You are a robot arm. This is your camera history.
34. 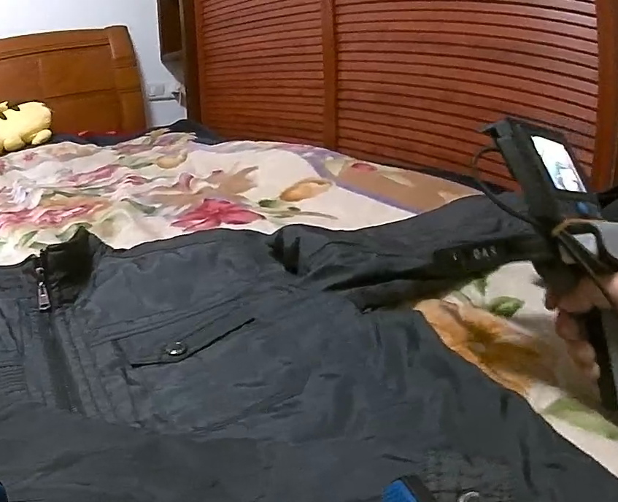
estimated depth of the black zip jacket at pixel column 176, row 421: 24.7 cm
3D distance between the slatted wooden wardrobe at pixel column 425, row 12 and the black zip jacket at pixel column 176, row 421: 89.5 cm
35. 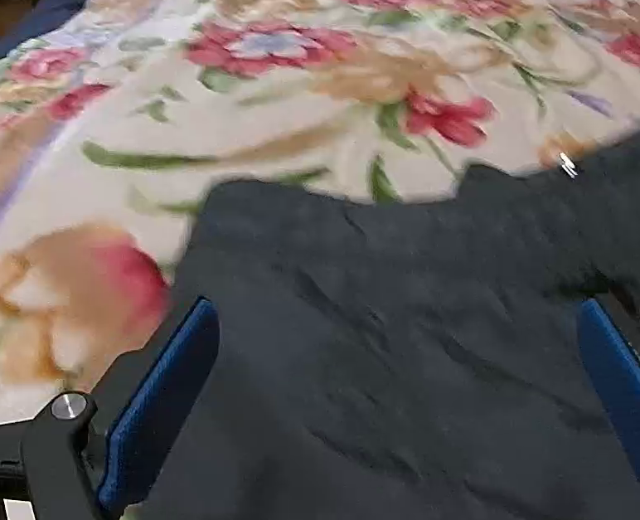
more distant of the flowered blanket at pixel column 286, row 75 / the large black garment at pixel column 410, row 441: the flowered blanket
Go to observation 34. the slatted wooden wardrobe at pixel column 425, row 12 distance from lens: 82.0 cm
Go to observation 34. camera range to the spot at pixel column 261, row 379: 28.9 cm
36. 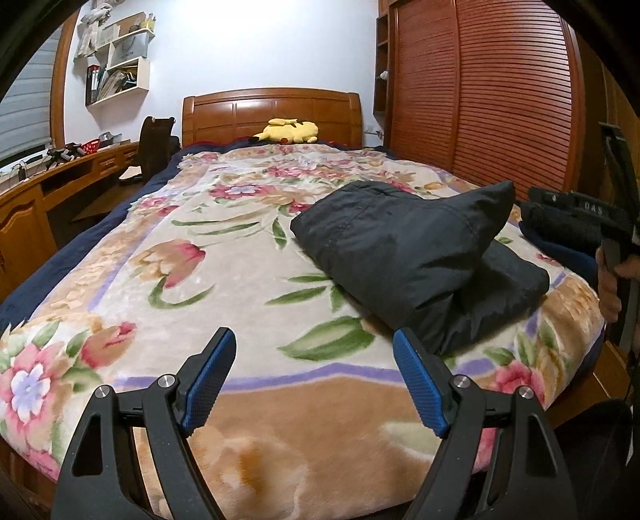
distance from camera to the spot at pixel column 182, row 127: 140.9 cm
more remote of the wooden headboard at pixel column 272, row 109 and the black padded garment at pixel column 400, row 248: the wooden headboard
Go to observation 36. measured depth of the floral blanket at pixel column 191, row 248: 38.4 cm
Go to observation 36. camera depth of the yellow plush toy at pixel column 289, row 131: 147.1 cm
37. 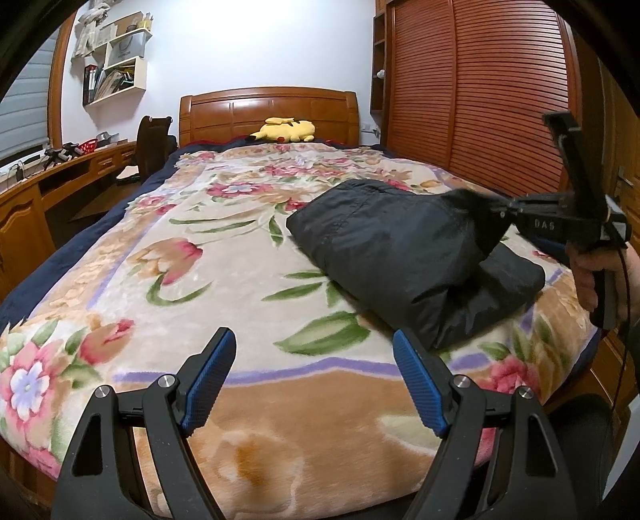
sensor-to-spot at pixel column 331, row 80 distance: 154.6 cm
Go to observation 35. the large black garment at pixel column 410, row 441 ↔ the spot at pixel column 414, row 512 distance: 3.2 cm
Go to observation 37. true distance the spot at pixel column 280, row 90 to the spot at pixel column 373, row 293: 186.8 cm
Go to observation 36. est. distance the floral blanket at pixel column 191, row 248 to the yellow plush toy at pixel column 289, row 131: 140.0 cm
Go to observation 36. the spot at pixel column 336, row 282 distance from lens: 32.2 cm
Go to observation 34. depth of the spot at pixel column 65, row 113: 146.4 cm
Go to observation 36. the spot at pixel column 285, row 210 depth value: 55.0 cm
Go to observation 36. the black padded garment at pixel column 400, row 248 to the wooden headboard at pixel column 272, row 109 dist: 177.4 cm
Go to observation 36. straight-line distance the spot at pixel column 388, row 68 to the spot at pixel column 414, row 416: 192.3 cm
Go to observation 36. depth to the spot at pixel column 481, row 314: 21.2 cm
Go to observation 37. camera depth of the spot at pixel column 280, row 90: 148.8 cm
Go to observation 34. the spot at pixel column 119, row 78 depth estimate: 160.9 cm
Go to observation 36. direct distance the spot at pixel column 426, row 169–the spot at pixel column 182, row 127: 164.6 cm
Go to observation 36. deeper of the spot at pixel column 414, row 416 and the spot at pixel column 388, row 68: the spot at pixel column 388, row 68
